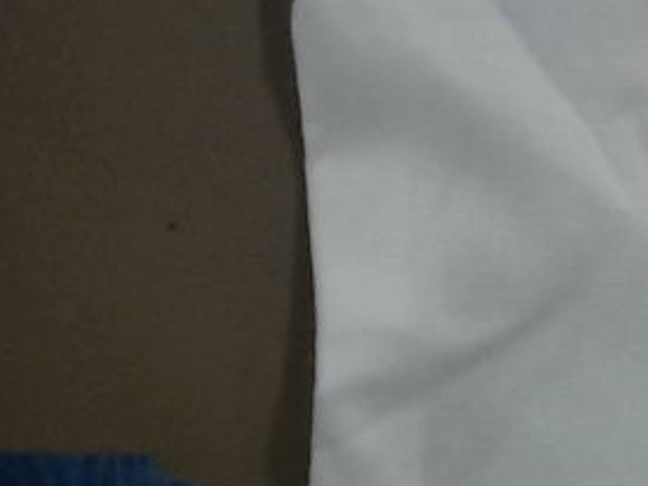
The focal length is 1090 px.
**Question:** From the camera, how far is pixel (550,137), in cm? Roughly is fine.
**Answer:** Approximately 16 cm

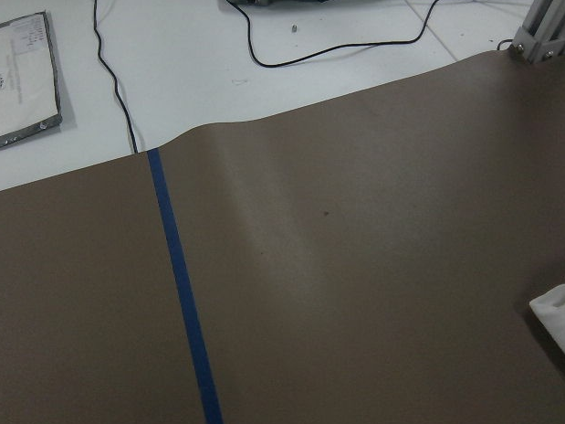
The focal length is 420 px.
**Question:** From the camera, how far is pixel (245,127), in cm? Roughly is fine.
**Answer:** Approximately 39 cm

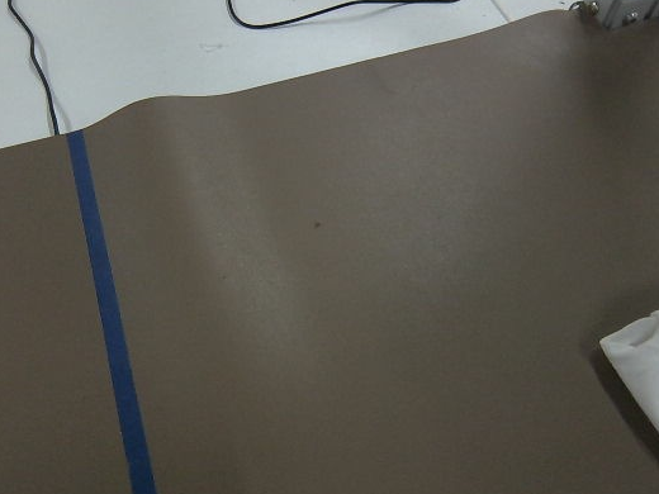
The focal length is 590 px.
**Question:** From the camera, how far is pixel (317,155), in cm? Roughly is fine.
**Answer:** Approximately 36 cm

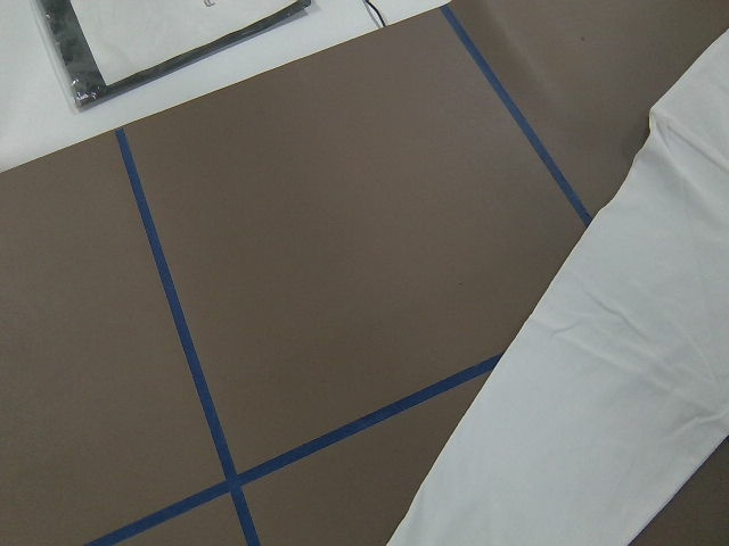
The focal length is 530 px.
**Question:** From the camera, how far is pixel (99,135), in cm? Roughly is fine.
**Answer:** Approximately 58 cm

